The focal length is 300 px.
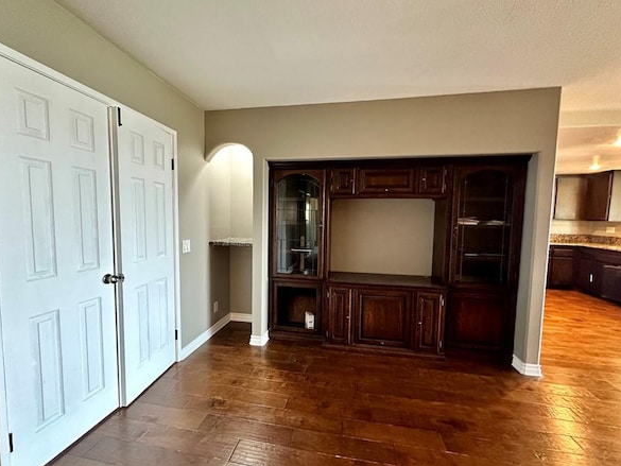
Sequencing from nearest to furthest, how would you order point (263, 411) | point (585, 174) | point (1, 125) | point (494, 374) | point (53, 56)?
point (1, 125) < point (53, 56) < point (263, 411) < point (494, 374) < point (585, 174)

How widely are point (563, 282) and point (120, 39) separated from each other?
8.23 meters

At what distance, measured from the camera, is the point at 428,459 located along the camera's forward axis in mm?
1792

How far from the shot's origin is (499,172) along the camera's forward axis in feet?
10.0

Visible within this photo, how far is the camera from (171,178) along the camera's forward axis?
270cm

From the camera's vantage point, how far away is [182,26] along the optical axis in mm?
1848

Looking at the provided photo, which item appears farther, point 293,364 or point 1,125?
point 293,364

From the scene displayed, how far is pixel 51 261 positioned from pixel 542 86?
3.90 m

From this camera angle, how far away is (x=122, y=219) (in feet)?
6.93

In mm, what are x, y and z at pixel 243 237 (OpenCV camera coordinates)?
(-914, 59, 4044)

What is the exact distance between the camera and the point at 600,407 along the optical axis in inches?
93.8

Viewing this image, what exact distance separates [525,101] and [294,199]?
2.35m

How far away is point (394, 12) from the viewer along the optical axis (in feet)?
5.70

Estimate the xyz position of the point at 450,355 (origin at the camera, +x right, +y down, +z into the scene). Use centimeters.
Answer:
(145, 127, 315)

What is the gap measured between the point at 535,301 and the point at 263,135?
3087mm

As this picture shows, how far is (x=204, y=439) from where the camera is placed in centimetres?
189

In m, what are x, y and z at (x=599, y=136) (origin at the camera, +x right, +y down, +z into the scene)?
(3.62, -1.21, 3.93)

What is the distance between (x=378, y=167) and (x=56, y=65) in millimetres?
2625

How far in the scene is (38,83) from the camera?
5.09 feet

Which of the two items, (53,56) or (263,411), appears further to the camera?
(263,411)

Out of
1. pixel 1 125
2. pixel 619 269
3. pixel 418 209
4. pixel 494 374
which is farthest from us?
pixel 619 269

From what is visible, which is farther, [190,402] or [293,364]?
[293,364]

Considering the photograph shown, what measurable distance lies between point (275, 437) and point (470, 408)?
1.50 m
